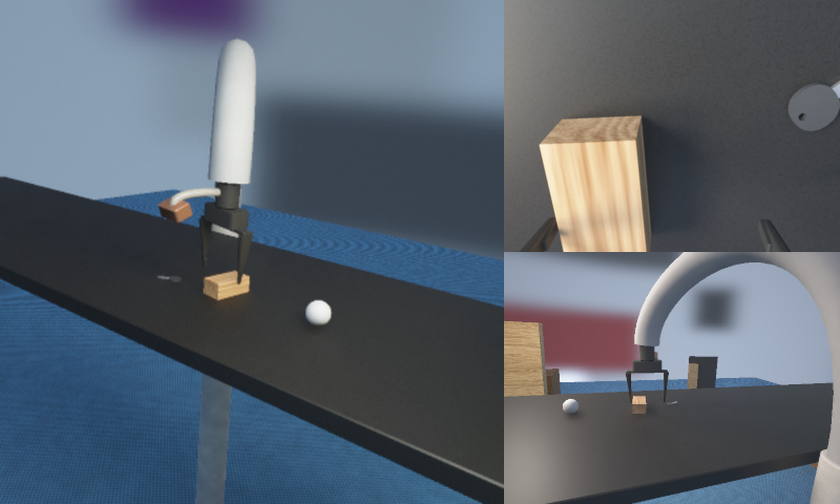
Prompt: Report the point-to-point distance between the block seen at (598, 184) and the key seen at (814, 106). Answer in inches. Leave out the unit.
Response: 4

Prompt: Report the point-to-point distance between pixel (565, 56) and pixel (733, 18). Answer in inches. Leave out the unit.
Response: 3

Prompt: Report the point-to-point distance between pixel (507, 81) and pixel (808, 226). Answer in inches. Leave out the unit.
Response: 7

